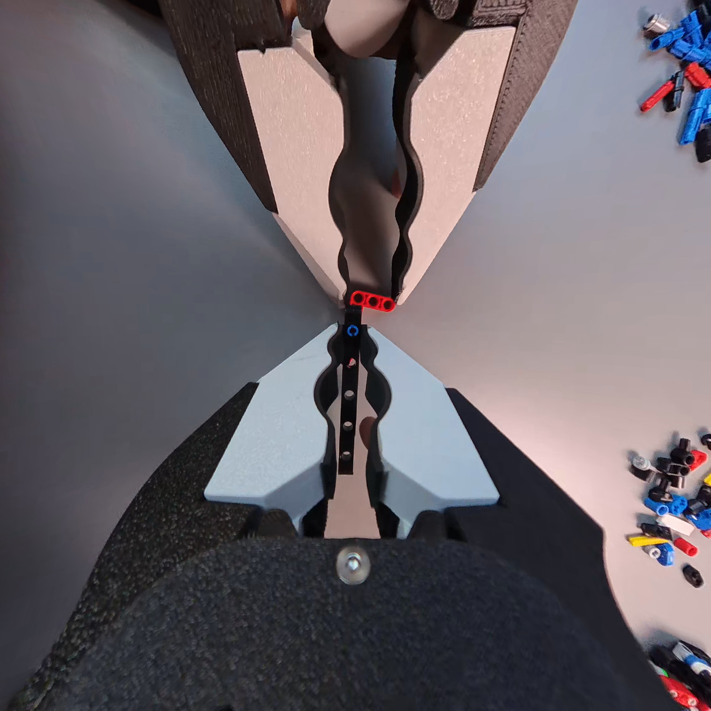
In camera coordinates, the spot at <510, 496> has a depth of 6 centimetres.
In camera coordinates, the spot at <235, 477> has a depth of 7 centimetres.
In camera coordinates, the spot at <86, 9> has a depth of 13 centimetres.
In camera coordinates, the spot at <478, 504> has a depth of 6 centimetres.
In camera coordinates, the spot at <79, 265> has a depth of 15 centimetres.
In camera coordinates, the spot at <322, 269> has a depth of 12 centimetres.
